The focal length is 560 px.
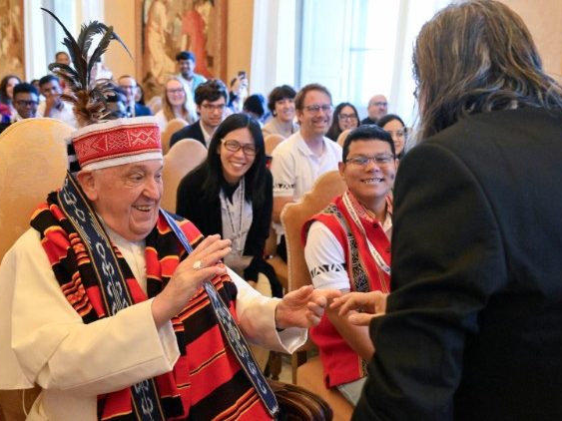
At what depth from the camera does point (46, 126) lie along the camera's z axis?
191 centimetres

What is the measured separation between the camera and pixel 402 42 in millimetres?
6008

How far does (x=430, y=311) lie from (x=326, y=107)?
3280mm

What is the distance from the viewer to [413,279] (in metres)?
0.94

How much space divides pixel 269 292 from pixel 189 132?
6.16 feet

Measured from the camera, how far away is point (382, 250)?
7.26 ft

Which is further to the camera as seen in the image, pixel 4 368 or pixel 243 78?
pixel 243 78

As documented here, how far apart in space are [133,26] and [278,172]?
796 cm

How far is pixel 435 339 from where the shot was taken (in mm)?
899

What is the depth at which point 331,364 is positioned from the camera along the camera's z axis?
207cm

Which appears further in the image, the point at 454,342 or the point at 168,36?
the point at 168,36

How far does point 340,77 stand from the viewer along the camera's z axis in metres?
7.48

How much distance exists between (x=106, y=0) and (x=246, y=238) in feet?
31.4

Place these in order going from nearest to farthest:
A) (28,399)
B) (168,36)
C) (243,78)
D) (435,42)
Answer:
(435,42) < (28,399) < (243,78) < (168,36)

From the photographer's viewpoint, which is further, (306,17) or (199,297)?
(306,17)

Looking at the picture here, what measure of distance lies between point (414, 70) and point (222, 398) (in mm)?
1071

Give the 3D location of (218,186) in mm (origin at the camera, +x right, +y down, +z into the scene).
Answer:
(-346, -135, 3071)

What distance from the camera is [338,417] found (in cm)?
195

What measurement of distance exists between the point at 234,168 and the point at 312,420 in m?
1.65

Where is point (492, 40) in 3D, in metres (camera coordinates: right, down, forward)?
(0.40, -0.32, 1.06)

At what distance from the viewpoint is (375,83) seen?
7.17m

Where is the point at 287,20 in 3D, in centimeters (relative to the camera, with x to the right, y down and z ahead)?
(10, -263, 776)

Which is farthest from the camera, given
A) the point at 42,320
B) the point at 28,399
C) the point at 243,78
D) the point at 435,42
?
the point at 243,78
